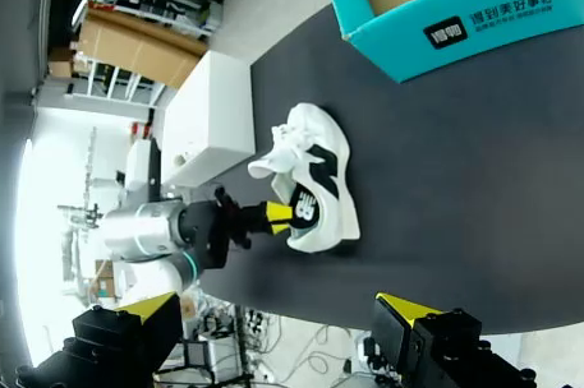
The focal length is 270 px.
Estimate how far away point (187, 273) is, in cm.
46.9
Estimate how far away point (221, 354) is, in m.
1.821
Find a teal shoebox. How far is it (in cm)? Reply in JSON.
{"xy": [423, 28], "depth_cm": 25.7}
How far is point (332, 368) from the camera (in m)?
1.343
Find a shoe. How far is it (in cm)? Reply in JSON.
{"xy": [307, 160], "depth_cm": 43.3}
